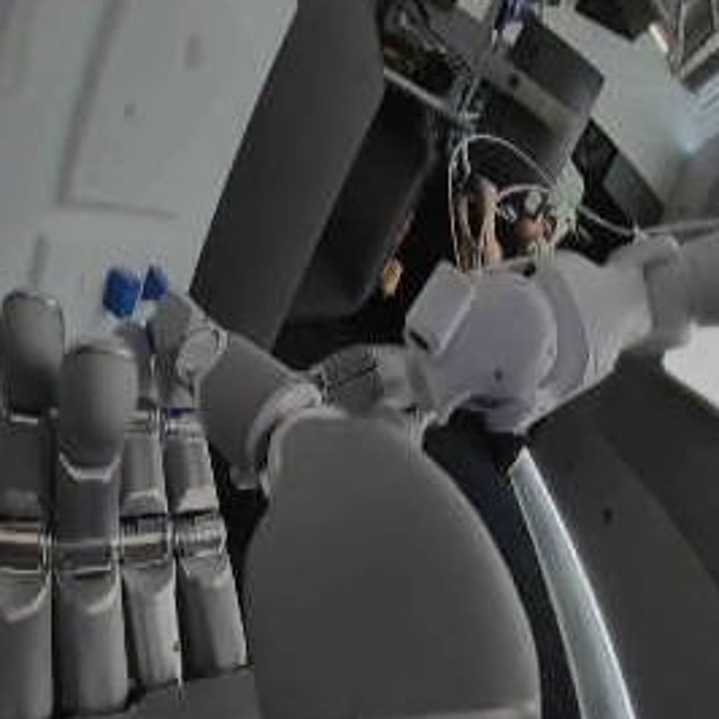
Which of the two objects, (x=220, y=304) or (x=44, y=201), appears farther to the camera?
(x=220, y=304)

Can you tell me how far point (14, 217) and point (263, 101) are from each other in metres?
0.23

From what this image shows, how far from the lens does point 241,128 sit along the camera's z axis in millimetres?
276

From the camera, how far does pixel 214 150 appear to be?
0.825ft

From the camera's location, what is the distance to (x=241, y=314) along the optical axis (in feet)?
1.67

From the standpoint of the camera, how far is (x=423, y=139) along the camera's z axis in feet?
4.64

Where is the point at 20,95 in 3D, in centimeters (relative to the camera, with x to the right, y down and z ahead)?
(-12.1, -9.6, 9.2)

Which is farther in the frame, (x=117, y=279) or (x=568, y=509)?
(x=568, y=509)

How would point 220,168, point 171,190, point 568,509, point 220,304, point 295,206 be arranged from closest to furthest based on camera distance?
point 171,190 → point 220,168 → point 220,304 → point 295,206 → point 568,509

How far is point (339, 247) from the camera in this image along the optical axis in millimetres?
1561

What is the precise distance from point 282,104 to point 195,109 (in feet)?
0.46

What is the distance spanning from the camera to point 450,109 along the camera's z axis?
3.778ft

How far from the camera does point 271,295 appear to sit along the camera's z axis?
2.004 feet

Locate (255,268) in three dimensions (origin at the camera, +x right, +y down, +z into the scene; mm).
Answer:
(-133, -100, 475)

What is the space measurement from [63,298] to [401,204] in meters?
1.45

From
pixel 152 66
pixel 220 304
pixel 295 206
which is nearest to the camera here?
pixel 152 66

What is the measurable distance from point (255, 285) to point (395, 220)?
110.4 cm

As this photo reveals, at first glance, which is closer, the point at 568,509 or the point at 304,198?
the point at 304,198

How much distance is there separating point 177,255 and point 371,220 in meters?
1.32

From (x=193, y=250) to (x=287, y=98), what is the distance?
0.15 metres

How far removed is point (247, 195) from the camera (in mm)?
350

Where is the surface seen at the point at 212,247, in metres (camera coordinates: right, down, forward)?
(-0.135, -0.091, 0.331)

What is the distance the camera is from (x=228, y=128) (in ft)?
0.84
